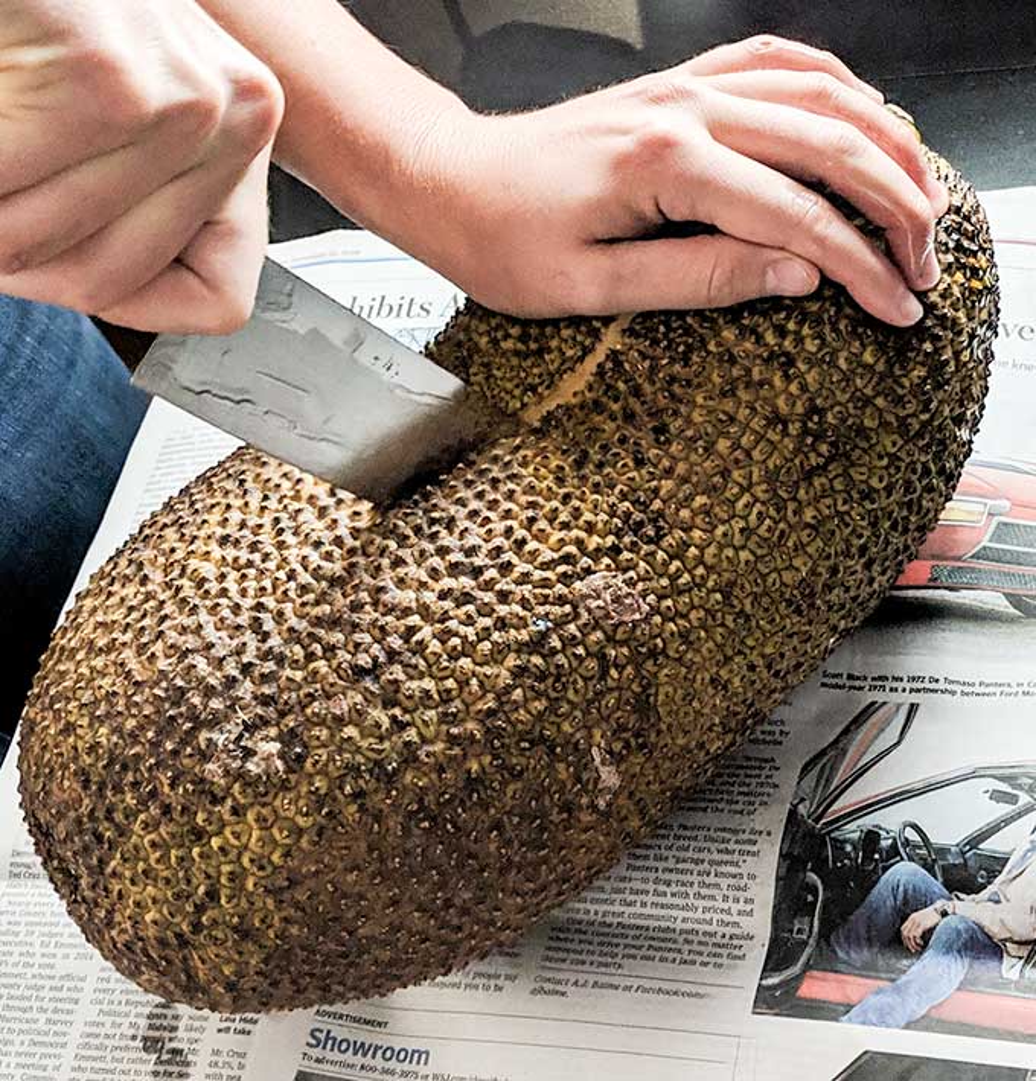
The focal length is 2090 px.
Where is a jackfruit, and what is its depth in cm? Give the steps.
Pixel: (485, 635)
Edge pixels: (66, 902), (995, 323)
Span in the image = sqrt((995 - 66)^2 + (902 - 323)^2) = 1095 px
Actual span: about 38.4 cm
Distance = focal length * actual span / span in the image = 2090 * 38.4 / 1095 = 73.3 cm
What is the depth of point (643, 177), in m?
0.72
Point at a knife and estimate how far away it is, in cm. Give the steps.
Pixel: (322, 390)
Edge pixels: (154, 341), (508, 430)
Span in the image = sqrt((508 - 154)^2 + (430 - 341)^2) = 365 px
Actual span: about 12.4 cm
Distance = focal length * actual span / span in the image = 2090 * 12.4 / 365 = 71.0 cm
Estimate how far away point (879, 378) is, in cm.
74.3
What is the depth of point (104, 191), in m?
0.52
